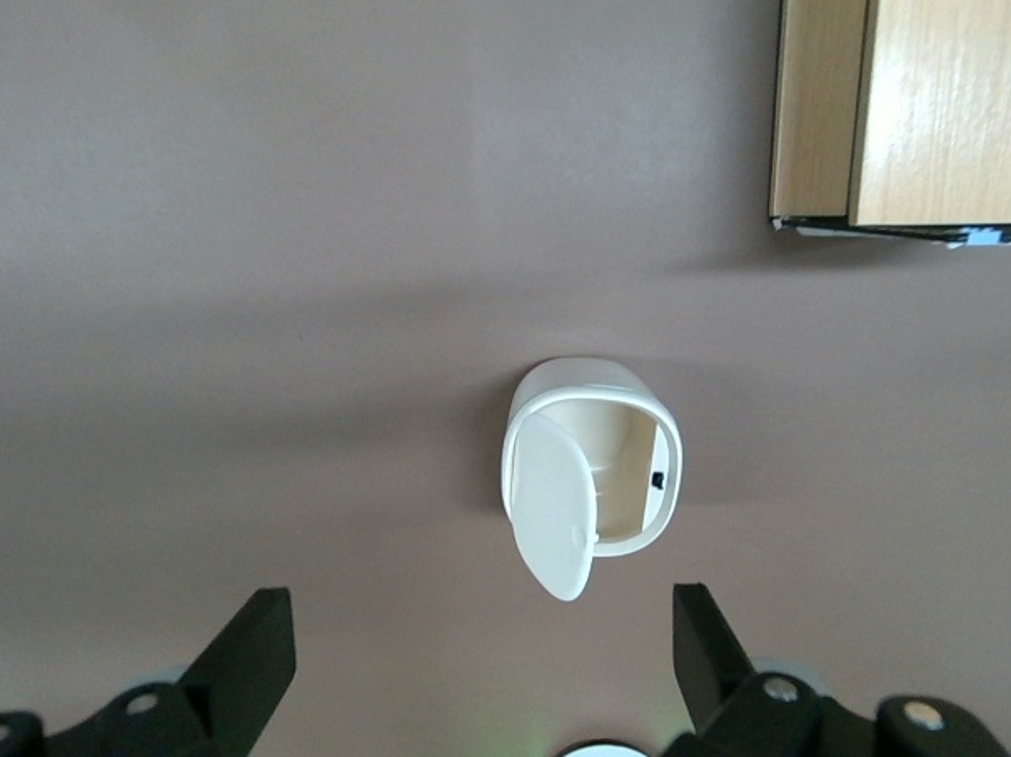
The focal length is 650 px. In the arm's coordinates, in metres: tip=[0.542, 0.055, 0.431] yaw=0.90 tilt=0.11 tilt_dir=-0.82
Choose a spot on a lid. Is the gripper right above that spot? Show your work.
Lid: pixel (553, 517)
Spot straight below the gripper: (528, 302)
Error right in the picture ≈ 0.017 m
Error up in the picture ≈ -0.122 m
Picture right, in the arm's axes = (cos(yaw), sin(yaw)) = (cos(0.90), sin(0.90)) = (0.622, 0.783)
Picture up, in the arm's axes = (-sin(yaw), cos(yaw)) = (-0.783, 0.622)
Move = error right × picture right + error up × picture up = 0.017 × (0.622, 0.783) + (-0.122) × (-0.783, 0.622) = (0.106, -0.063) m
New position = tip + move = (0.542, 0.055) + (0.106, -0.063) = (0.648, -0.008) m
Distance to move = √(0.106² + (-0.063)²) = 0.123 m
Lined up (within 0.02 m)? 0.123 ≥ 0.02, so no
